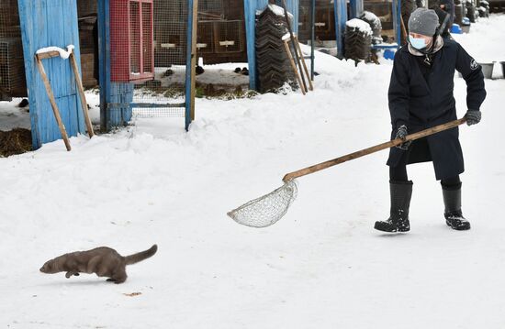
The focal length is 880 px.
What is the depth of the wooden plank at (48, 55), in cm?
966.4
